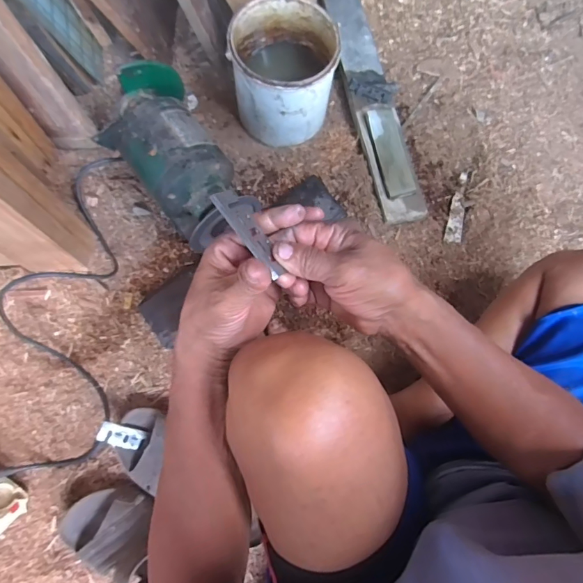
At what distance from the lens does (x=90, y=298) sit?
741mm

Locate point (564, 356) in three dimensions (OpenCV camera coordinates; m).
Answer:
(0.328, 0.078, 0.497)

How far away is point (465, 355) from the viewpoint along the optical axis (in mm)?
343

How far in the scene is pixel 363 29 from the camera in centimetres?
82.2

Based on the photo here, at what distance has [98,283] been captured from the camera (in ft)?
2.437

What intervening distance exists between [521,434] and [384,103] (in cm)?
64.7

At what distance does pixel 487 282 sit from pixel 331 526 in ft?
1.847

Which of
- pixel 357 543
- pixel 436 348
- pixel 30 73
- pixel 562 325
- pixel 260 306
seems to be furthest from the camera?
pixel 30 73

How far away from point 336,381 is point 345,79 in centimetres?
70.5

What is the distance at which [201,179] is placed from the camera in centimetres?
59.7

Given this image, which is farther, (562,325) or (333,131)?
(333,131)

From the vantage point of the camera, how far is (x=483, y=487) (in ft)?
1.380

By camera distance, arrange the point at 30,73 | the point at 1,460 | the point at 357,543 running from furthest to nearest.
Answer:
the point at 1,460 → the point at 30,73 → the point at 357,543

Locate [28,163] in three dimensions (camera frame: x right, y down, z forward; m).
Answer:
(-0.448, -0.220, 0.718)

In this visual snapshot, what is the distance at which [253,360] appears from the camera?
1.040ft

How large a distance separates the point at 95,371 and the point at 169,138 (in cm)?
40.4

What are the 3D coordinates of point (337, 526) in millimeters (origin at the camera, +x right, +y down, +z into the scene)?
(32, 162, 300)

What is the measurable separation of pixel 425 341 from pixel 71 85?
0.842 m

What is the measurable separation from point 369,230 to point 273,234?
17.37 inches

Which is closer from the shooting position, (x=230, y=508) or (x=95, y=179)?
(x=230, y=508)

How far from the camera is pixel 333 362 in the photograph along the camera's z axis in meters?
0.293

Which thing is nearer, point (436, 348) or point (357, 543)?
point (357, 543)

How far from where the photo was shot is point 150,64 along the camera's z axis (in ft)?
2.058
